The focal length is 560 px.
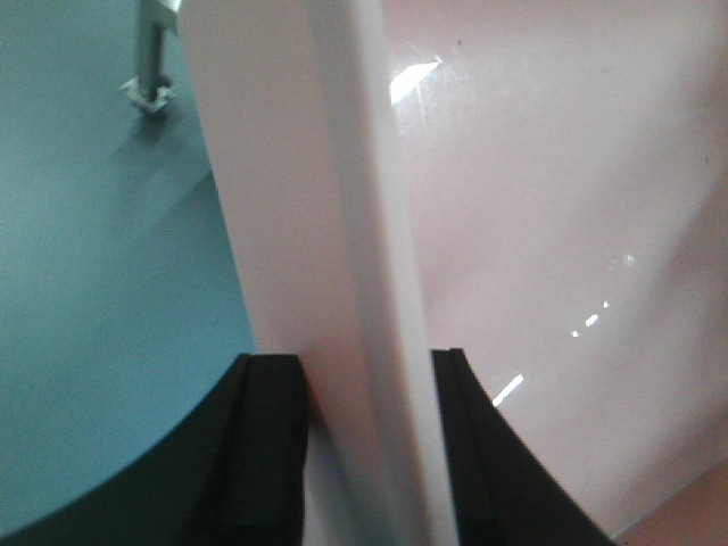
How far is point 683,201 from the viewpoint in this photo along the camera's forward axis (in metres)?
0.246

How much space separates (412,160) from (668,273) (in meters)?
0.133

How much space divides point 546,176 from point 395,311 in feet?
0.518

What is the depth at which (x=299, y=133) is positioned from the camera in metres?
0.099

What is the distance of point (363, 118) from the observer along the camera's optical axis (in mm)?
79

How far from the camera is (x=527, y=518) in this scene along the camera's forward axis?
0.219 ft

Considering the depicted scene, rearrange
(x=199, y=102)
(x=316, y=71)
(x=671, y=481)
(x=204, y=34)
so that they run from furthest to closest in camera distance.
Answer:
1. (x=671, y=481)
2. (x=199, y=102)
3. (x=204, y=34)
4. (x=316, y=71)

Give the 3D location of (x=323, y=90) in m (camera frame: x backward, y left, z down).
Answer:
(-0.087, 0.005, -0.024)

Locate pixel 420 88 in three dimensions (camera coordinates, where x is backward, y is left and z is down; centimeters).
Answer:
(-19.1, -2.3, -5.4)

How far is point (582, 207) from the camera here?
226mm

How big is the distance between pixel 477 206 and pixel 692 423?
0.152 meters

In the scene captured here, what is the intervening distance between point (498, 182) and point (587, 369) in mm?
89

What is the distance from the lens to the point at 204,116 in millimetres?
155

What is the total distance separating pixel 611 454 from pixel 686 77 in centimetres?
16.3

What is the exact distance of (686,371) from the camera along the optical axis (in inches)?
9.82

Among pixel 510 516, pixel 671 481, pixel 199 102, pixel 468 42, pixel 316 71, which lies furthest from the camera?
pixel 671 481

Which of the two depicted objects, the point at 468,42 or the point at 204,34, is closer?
the point at 204,34

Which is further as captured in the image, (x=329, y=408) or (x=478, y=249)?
(x=478, y=249)

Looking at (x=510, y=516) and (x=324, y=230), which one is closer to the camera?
(x=510, y=516)

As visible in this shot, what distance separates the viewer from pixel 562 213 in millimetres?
223

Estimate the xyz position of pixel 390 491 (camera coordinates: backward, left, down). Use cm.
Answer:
(-8.6, -0.6, 3.7)

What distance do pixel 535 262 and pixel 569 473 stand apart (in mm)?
98

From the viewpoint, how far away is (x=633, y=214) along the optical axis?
0.774ft
